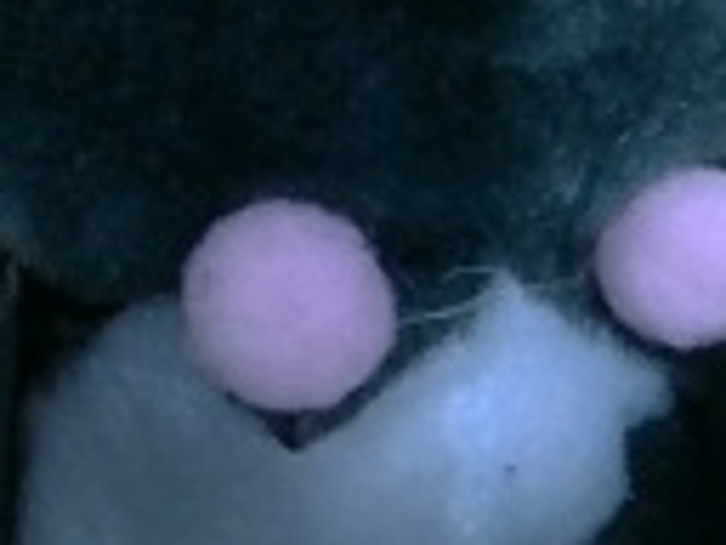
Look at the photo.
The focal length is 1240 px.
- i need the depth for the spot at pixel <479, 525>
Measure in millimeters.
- I'd say 73 mm.
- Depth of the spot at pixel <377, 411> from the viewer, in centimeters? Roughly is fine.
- Maybe 7 cm.
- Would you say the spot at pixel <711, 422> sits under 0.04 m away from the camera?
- No
